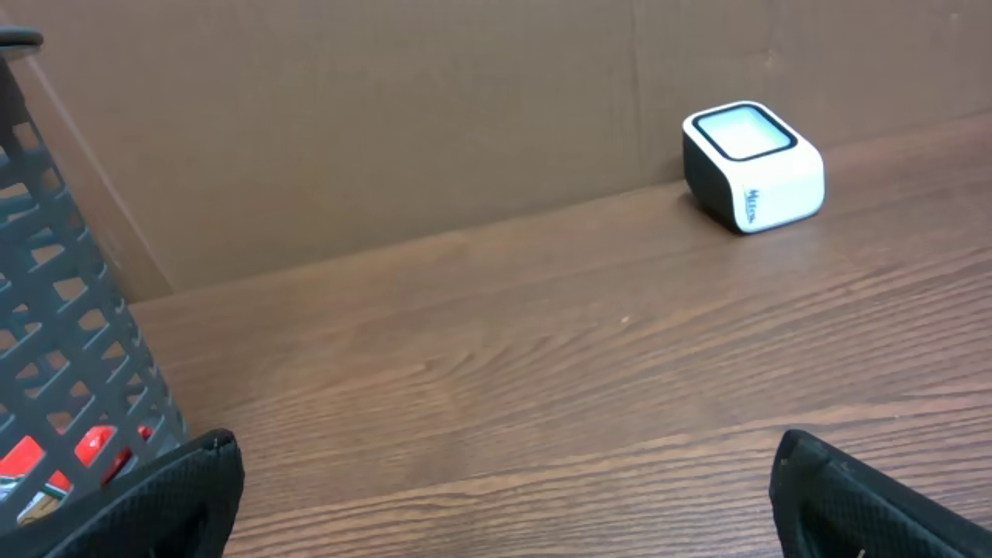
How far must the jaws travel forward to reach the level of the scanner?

About 370 mm

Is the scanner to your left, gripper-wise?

Nope

